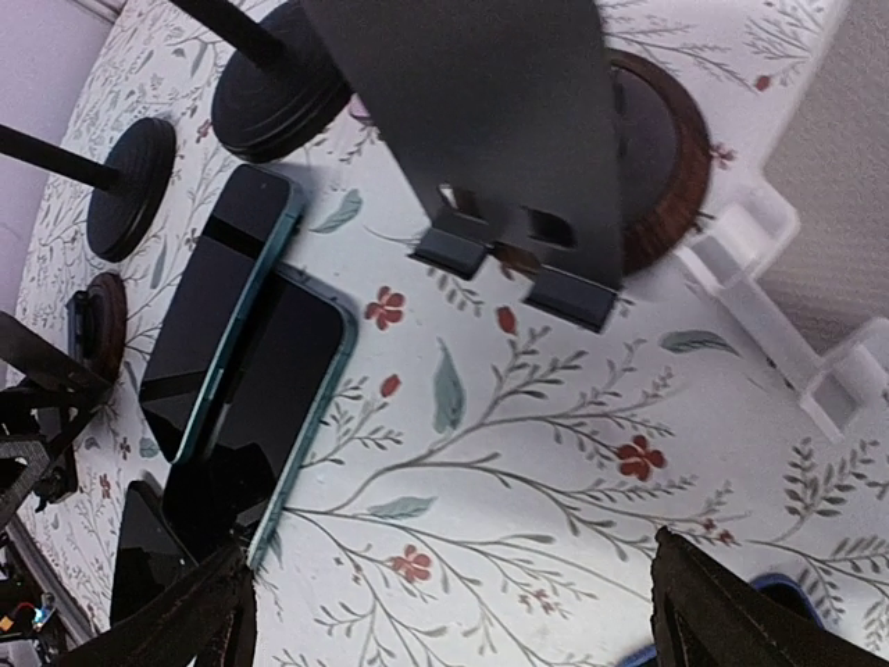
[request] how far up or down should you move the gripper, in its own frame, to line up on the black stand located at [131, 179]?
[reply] It's 6.8 centimeters up in the gripper's frame.
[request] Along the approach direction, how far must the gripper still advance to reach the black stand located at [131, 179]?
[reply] 22.1 centimeters in the pointing direction.
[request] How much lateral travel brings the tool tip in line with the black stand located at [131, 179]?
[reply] Roughly 21.6 centimeters left.
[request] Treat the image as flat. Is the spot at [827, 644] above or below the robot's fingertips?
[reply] In the image, the spot at [827, 644] is below the robot's fingertips.
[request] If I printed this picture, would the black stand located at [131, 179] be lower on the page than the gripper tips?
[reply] No.
